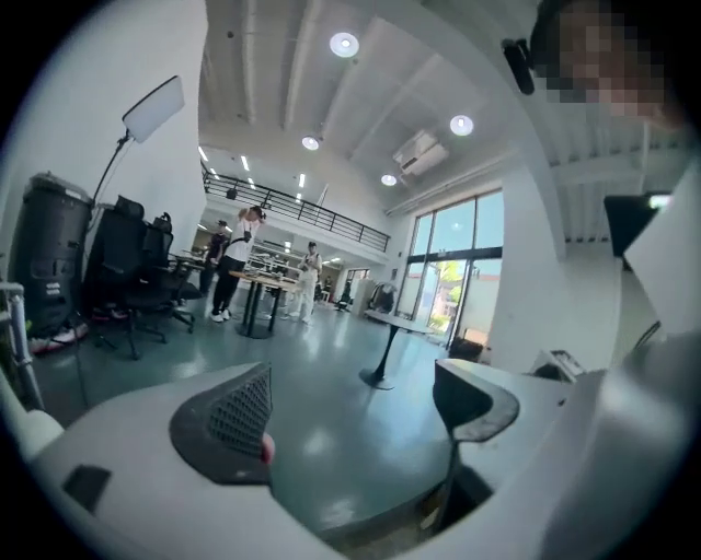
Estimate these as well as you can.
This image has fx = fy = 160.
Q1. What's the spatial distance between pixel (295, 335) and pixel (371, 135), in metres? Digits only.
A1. 6.72

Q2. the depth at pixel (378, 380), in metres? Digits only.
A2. 1.86

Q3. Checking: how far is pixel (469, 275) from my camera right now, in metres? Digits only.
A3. 4.26

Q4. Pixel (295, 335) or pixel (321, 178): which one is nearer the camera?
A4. pixel (295, 335)

